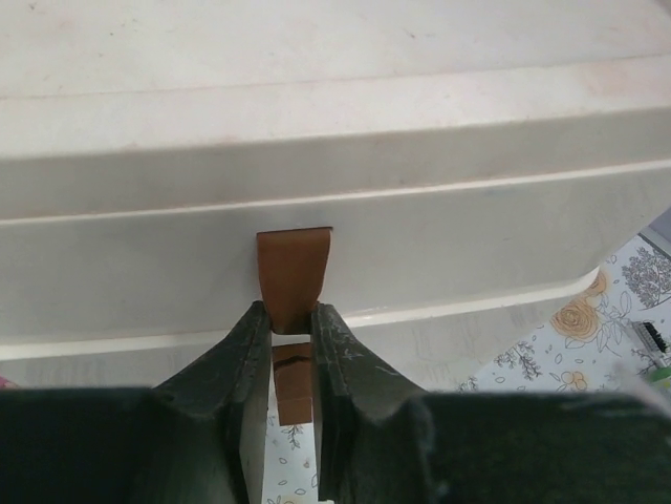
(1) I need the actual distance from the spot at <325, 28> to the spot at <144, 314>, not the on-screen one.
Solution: ~10.4 cm
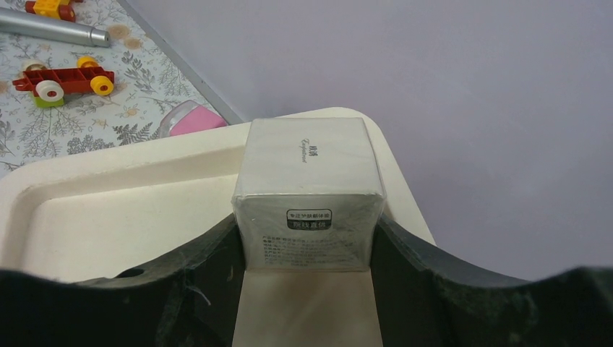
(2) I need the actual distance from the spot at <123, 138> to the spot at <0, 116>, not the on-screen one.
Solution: ~16.2 cm
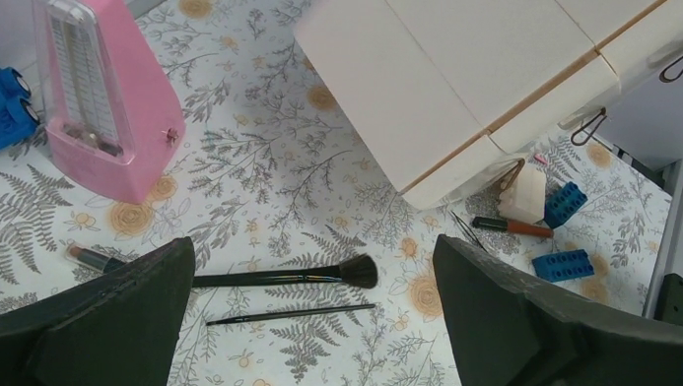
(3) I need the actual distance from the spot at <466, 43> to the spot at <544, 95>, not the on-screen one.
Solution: ~6.1 cm
